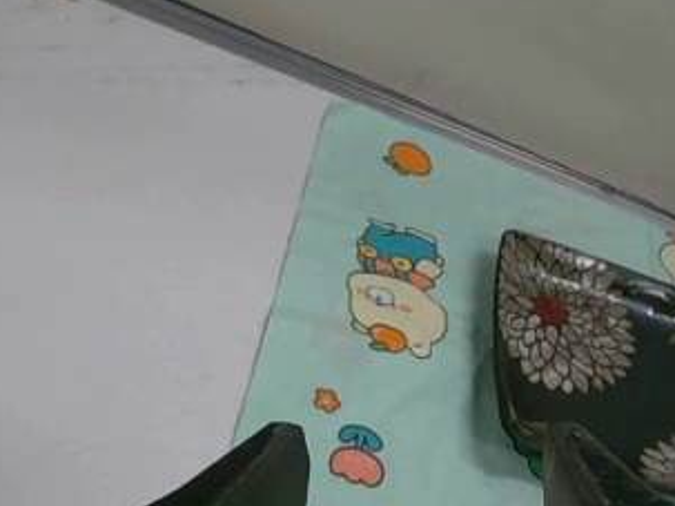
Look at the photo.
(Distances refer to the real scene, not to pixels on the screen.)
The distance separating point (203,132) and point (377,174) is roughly 129 mm.
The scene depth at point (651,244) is 721 mm.
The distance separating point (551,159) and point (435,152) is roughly 126 mm.
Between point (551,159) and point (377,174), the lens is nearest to point (377,174).
